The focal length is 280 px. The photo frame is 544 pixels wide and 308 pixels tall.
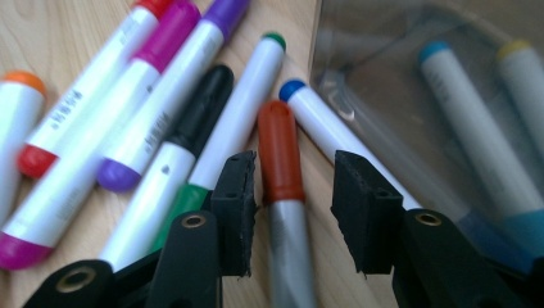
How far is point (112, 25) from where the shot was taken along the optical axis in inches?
5.98

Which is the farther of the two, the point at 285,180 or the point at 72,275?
the point at 285,180

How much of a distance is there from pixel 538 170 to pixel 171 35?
18.2cm

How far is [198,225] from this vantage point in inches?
2.47

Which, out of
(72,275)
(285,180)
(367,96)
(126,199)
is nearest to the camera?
(72,275)

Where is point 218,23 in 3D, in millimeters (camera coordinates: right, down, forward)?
(-26, -65, 138)

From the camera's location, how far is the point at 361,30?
0.164 m

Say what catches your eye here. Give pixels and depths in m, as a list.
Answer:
- red-brown cap (280, 159): 0.094 m

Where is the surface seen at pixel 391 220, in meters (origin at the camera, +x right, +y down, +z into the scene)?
(0.029, 0.016, 0.068)

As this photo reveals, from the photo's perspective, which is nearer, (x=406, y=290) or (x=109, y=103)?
(x=406, y=290)

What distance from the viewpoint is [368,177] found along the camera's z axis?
0.074m

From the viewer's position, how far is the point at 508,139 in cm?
13.5

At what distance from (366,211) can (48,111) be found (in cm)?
14.2

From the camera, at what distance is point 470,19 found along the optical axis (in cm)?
17.5

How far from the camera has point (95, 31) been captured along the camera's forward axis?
0.149m

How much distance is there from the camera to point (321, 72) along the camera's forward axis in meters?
0.147

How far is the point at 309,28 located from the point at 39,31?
146mm

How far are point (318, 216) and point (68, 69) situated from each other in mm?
139
